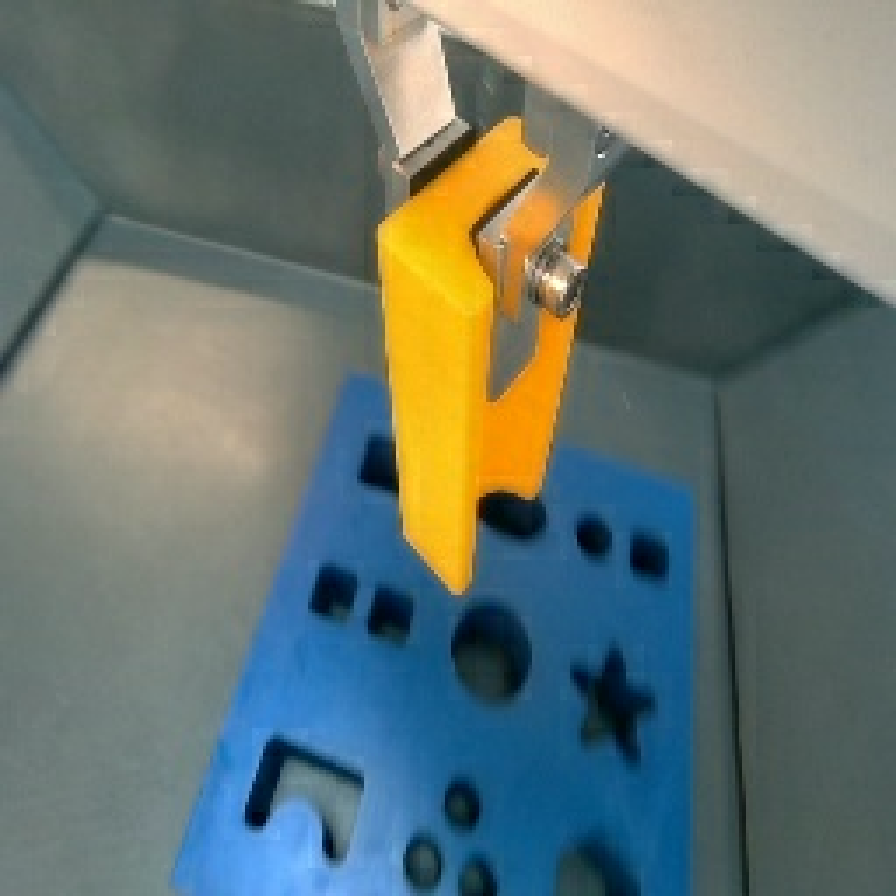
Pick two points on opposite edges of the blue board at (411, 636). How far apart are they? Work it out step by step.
True size ≈ 23.7 cm
Endpoints: (257, 636), (691, 636)
Apparent size = 691 - 257 = 434 px
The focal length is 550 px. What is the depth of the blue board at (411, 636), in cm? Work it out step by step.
Distance from the camera = focal length · true size / apparent size = 550 · 23.7 / 434 = 30.0 cm
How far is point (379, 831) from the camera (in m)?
0.25
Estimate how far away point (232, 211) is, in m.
0.45
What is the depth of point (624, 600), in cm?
31.0
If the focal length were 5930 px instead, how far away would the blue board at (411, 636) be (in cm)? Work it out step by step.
Distance from the camera = focal length · true size / apparent size = 5930 · 23.7 / 434 = 323.8 cm
